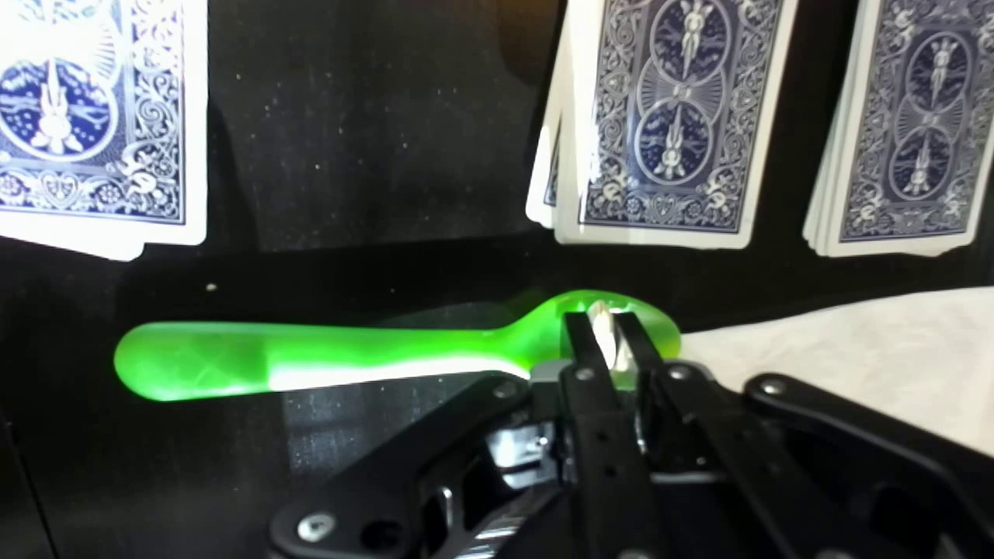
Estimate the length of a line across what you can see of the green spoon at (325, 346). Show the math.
True size ≈ 16.0 cm
Edge pixels: (115, 351), (681, 338)
Apparent size = √((681 − 115)² + (351 − 338)²) = 566 px
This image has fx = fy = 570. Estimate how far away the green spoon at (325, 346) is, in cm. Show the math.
Depth = focal length × true size / apparent size = 570 × 16.0 / 566 = 16.1 cm
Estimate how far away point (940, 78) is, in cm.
18.4
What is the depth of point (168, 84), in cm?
13.9
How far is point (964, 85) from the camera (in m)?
0.19
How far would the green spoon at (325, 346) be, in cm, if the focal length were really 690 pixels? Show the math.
Depth = focal length × true size / apparent size = 690 × 16.0 / 566 = 19.5 cm
